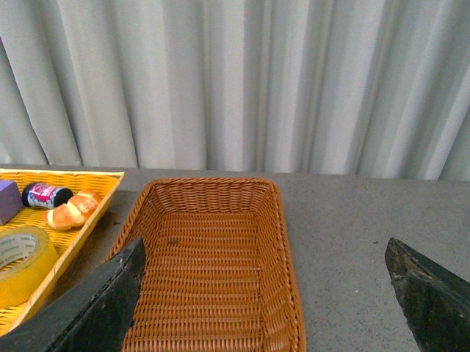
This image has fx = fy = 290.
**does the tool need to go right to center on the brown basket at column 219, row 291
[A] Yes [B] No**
B

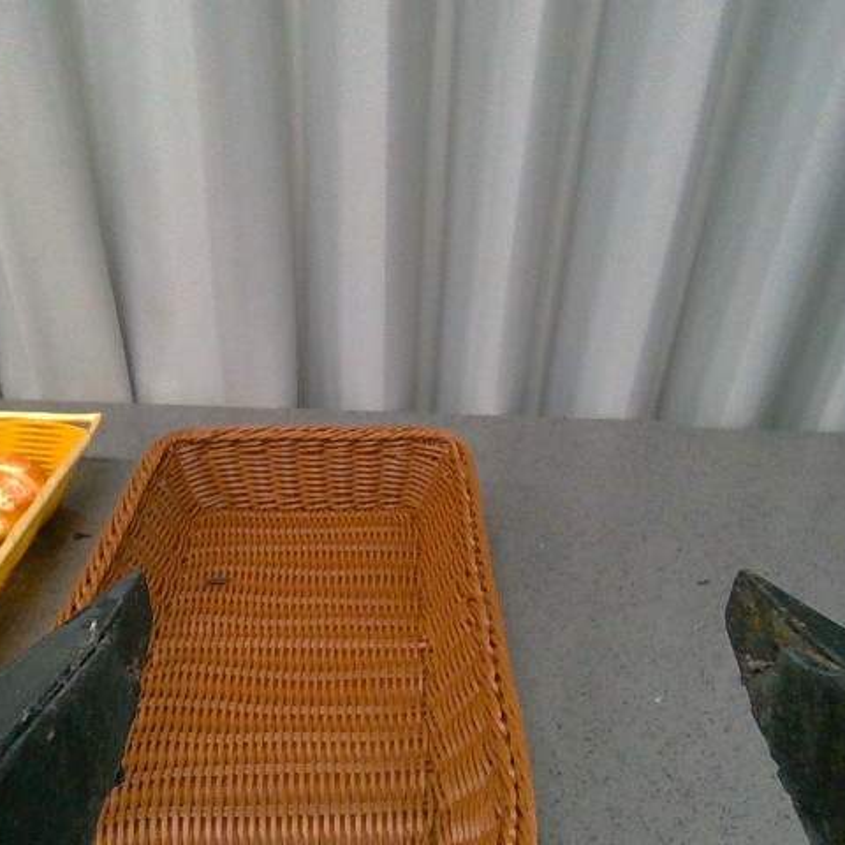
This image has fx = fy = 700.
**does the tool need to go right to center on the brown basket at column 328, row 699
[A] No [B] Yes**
A

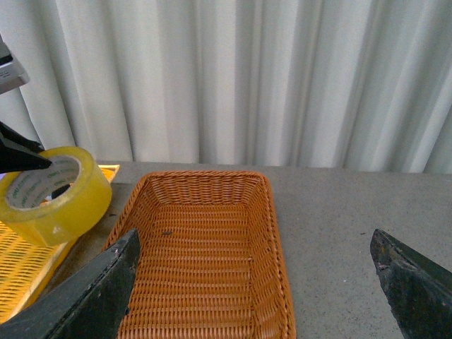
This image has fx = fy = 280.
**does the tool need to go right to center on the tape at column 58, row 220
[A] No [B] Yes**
A

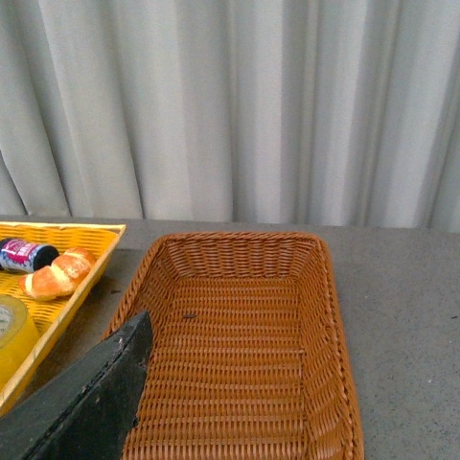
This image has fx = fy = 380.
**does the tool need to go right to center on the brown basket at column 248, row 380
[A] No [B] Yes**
A

